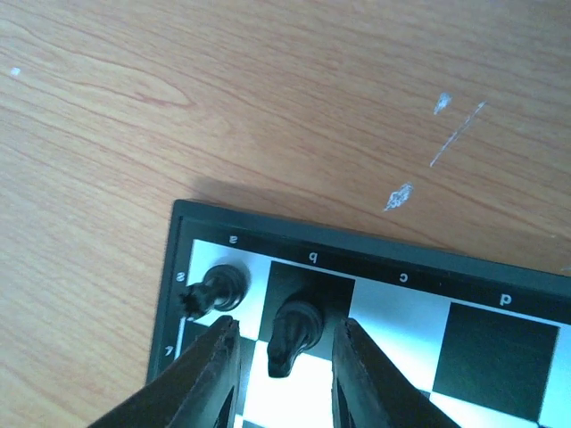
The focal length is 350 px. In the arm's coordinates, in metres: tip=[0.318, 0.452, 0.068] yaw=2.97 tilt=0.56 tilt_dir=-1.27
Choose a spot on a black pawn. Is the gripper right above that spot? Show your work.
Black pawn: pixel (220, 292)
Spot straight below the gripper: (310, 308)
Offset right in the picture ≈ -0.031 m
Offset up in the picture ≈ 0.006 m
Picture right, in the arm's axes = (cos(yaw), sin(yaw)) = (cos(2.97), sin(2.97)) = (-0.985, 0.171)
Picture up, in the arm's axes = (-sin(yaw), cos(yaw)) = (-0.171, -0.985)
Move = offset right × picture right + offset up × picture up = -0.031 × (-0.985, 0.171) + 0.006 × (-0.171, -0.985) = (0.030, -0.011) m
New position = tip + move = (0.318, 0.452) + (0.030, -0.011) = (0.348, 0.441) m
Distance to move = √(0.030² + (-0.011)²) = 0.032 m
Lined up (within 0.02 m)? 0.032 ≥ 0.02, so no
